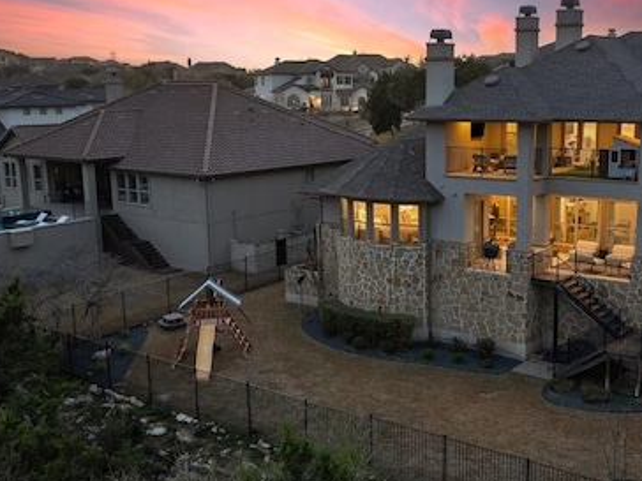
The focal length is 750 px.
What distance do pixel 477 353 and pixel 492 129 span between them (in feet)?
23.0

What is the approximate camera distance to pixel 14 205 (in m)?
42.1

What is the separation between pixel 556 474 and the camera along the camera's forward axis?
14.2m

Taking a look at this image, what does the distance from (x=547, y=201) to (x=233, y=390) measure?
34.0ft

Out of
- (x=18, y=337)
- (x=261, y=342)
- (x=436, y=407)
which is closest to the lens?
(x=18, y=337)

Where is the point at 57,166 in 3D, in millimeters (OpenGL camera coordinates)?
(-13063, 3706, -39381)

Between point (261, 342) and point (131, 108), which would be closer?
point (261, 342)

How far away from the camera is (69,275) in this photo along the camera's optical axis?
982 inches

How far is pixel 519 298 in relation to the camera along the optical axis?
68.3 ft

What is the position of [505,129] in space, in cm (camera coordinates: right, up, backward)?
(583, 352, -2311)

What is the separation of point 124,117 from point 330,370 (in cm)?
2212

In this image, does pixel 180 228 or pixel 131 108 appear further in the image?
pixel 131 108

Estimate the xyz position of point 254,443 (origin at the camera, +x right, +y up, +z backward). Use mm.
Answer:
(-1453, -4555, -17041)

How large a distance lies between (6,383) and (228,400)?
5.73 meters

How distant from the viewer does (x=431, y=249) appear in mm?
22458

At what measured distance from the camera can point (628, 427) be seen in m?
16.5

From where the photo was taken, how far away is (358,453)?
12981 millimetres

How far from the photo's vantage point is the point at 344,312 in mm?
23467

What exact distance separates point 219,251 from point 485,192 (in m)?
14.8

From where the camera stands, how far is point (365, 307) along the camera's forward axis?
2374 cm

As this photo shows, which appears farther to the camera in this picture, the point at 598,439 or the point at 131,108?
the point at 131,108

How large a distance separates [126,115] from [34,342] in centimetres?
2480

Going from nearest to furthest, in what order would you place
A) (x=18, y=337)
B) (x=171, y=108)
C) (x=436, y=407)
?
(x=18, y=337) < (x=436, y=407) < (x=171, y=108)
